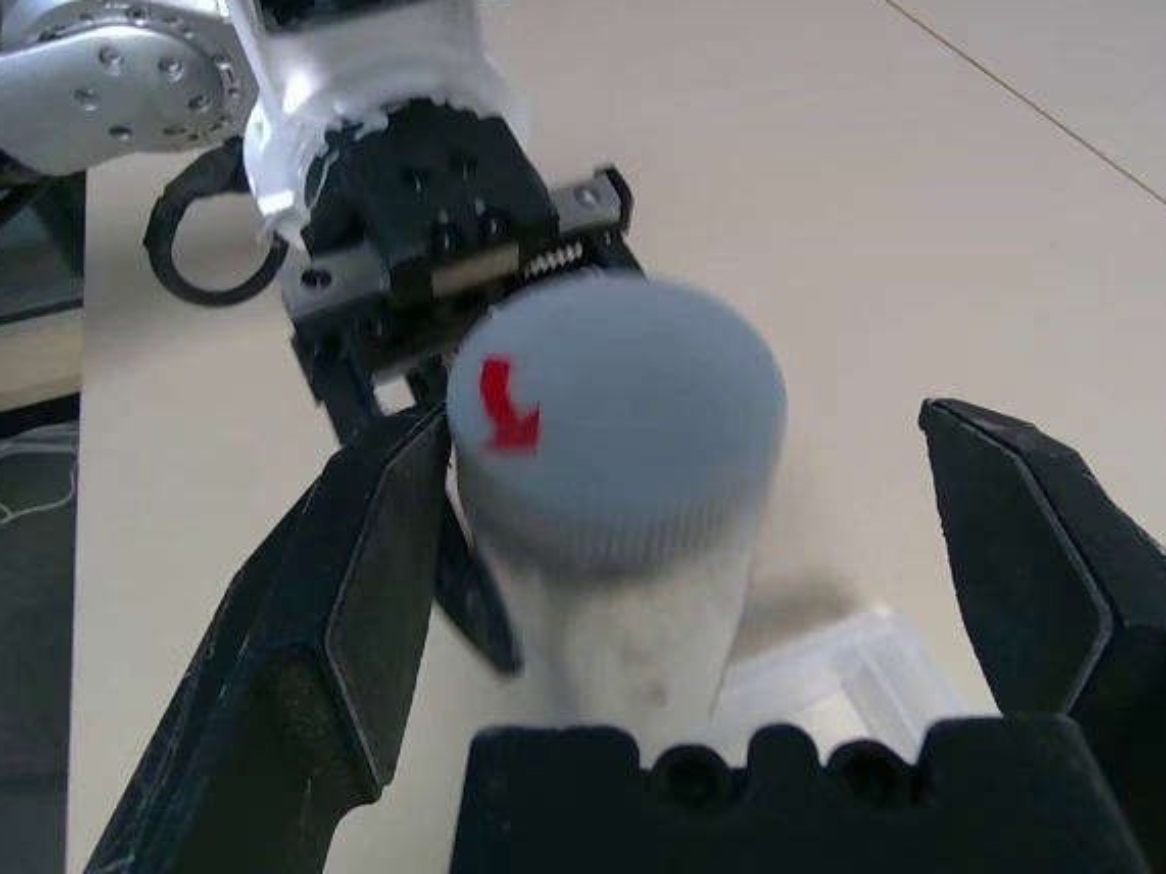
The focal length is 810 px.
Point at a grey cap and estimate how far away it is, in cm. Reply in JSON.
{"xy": [615, 403], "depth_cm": 12.2}
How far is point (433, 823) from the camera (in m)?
0.241
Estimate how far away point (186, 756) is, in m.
0.067
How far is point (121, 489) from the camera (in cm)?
31.6
